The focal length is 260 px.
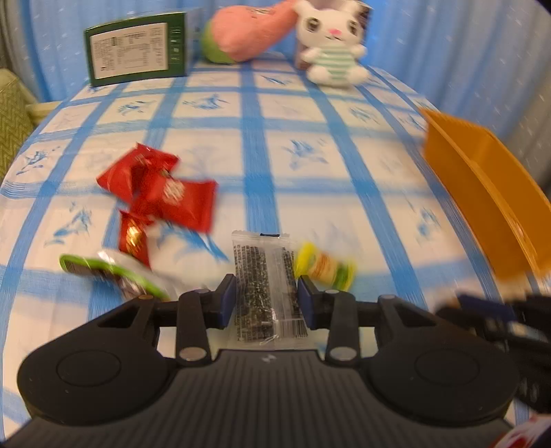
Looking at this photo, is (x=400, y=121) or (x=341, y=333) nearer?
(x=341, y=333)

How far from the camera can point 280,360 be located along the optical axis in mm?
58

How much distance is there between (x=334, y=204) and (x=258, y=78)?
0.996 ft

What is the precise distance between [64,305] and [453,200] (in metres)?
0.417

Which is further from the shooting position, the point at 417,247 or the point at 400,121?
the point at 400,121

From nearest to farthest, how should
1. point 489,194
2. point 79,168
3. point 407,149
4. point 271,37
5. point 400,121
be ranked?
point 489,194, point 79,168, point 407,149, point 400,121, point 271,37

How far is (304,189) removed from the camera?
24.3cm

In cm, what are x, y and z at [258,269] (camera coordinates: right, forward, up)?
(-0.6, 15.0, -3.0)

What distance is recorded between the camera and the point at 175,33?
0.332m

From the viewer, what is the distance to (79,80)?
0.745m

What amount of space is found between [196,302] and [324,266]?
10.0cm

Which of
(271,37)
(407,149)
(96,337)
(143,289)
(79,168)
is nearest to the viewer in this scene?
(96,337)

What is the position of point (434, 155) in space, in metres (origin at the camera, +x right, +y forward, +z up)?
(0.222, 0.286, 0.084)

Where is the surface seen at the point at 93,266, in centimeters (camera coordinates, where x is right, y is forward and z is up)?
(-10.7, 13.0, -3.0)

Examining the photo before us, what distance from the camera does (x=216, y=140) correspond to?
27.7 centimetres

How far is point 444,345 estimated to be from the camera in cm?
5.4

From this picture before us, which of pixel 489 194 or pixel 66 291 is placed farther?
pixel 489 194

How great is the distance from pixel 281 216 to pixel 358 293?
0.090 m

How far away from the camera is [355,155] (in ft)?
0.954

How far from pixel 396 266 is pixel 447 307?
0.068m

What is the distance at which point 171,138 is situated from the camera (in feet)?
0.892

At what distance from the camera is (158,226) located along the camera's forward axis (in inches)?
7.76

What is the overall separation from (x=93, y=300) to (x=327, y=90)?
450 millimetres
